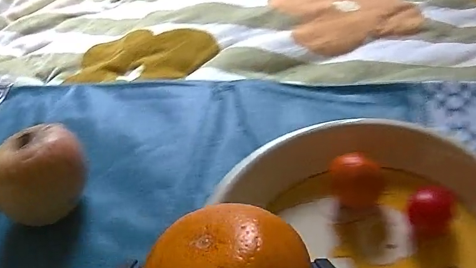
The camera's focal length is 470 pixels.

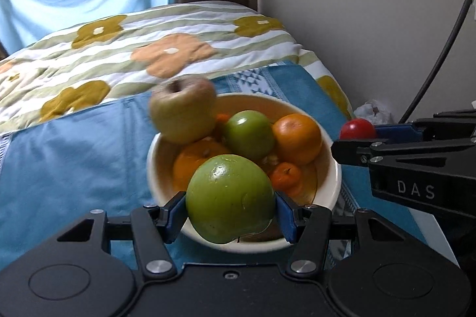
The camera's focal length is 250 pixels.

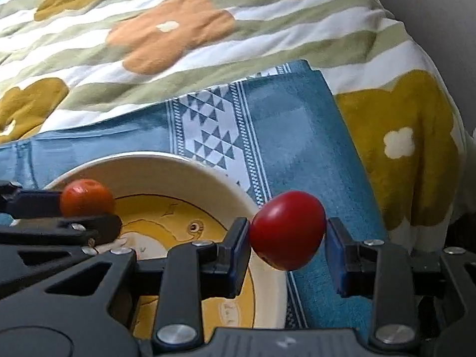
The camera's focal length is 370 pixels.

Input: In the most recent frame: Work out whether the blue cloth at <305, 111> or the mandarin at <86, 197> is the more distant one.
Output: the blue cloth
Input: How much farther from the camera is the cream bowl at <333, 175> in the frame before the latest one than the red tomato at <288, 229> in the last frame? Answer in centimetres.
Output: 10.8 cm
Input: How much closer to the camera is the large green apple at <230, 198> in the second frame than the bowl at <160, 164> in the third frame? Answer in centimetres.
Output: 13.2 cm
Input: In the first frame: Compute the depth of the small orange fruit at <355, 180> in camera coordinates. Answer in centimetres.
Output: approx. 27.4 cm
